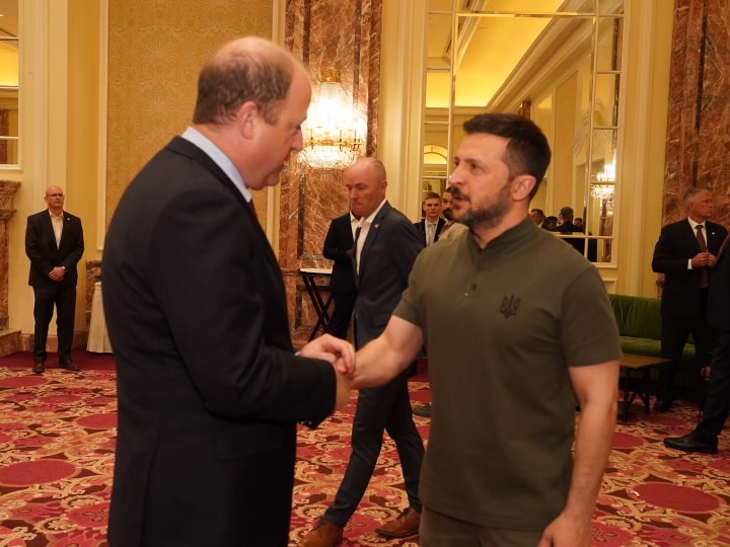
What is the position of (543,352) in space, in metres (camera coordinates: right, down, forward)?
(0.40, 0.18, 1.69)

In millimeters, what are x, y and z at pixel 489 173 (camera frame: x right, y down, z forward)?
(298, -240, 1800)

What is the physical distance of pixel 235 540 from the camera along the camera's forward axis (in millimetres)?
1442

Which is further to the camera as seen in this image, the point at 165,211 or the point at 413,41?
the point at 413,41

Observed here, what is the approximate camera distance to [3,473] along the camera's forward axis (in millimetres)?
4119

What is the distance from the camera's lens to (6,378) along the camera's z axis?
6.60m

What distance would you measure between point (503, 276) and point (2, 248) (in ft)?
23.8

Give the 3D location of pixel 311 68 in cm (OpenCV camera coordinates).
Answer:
(-57, -219, 796)

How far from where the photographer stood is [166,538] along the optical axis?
1422 mm

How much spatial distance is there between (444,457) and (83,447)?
3509 millimetres

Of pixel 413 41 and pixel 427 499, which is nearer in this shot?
pixel 427 499

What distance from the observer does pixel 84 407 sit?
5.66 metres

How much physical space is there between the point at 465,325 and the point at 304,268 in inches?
248

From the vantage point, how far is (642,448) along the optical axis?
5.15 meters

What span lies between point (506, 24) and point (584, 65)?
0.99 metres

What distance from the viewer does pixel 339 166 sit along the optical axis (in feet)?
26.1

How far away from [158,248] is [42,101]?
731 centimetres

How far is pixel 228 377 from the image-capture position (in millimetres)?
1310

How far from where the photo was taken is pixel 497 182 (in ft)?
5.89

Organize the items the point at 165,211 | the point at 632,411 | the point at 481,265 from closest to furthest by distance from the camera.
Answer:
1. the point at 165,211
2. the point at 481,265
3. the point at 632,411

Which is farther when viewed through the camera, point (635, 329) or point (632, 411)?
point (635, 329)

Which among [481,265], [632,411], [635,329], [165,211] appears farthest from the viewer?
[635,329]

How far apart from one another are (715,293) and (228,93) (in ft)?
15.2
